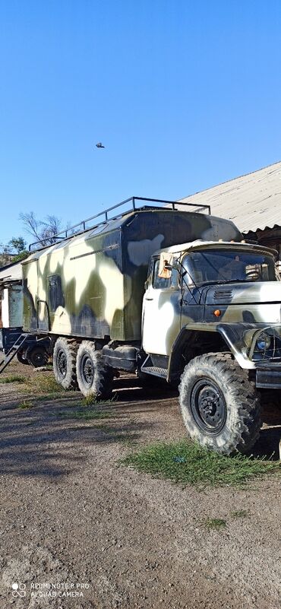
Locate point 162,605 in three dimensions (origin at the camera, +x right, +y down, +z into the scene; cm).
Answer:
(12, 167, 270)

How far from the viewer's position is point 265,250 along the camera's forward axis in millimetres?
7062

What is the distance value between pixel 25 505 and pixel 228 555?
5.86 feet

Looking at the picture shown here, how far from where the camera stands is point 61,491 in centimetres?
436

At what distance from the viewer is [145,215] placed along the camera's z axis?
7598 millimetres

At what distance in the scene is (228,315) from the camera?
5344 millimetres

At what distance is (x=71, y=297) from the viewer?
9609 millimetres

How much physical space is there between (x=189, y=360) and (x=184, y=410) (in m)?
0.82

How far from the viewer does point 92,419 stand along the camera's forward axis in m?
7.17

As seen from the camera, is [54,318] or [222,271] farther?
[54,318]

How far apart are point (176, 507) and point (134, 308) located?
12.7 feet

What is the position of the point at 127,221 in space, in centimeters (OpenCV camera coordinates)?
(-19, -127, 746)

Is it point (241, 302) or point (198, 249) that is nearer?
point (241, 302)

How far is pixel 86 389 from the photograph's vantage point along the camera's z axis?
8875 millimetres

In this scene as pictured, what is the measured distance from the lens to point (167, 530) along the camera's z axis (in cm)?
356

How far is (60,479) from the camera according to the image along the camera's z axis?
4.66 meters

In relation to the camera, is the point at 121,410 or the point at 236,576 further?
the point at 121,410

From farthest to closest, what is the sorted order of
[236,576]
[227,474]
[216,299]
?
[216,299] > [227,474] > [236,576]

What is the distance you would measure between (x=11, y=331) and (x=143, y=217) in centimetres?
846

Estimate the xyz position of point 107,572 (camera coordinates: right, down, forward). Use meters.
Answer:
(-0.20, 1.66, 3.02)

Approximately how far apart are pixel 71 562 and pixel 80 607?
451 millimetres

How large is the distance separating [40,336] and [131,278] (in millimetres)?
5837

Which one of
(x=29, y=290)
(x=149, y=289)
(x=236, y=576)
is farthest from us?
(x=29, y=290)
